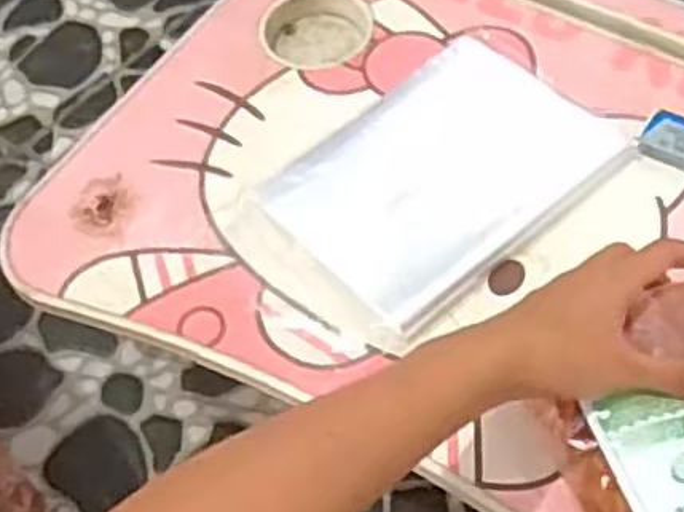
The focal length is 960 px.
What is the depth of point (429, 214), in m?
0.565
